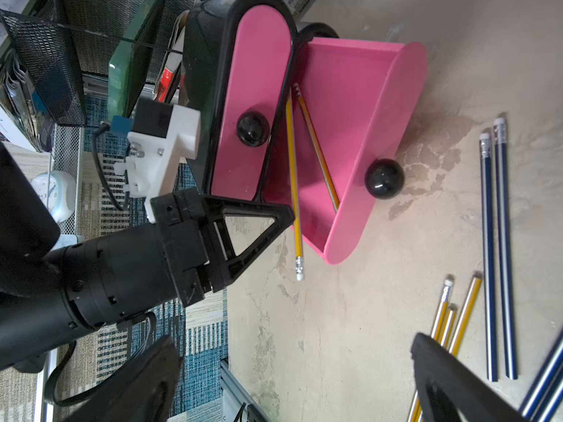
### Does the point at x=552, y=116 appear closer to the camera than the point at x=441, y=64 in this picture? (Y/N)
Y

### Check if the point at x=502, y=79 is closer to camera than the point at x=317, y=118. (Y/N)
Y

### From where this photo was taken, how far away is the point at x=558, y=135?
Measured from the camera, the point at x=558, y=135 is 16.5 cm away.

### Quick one: the point at x=283, y=122 nearer the lens than the point at x=241, y=359? (Y/N)
Y

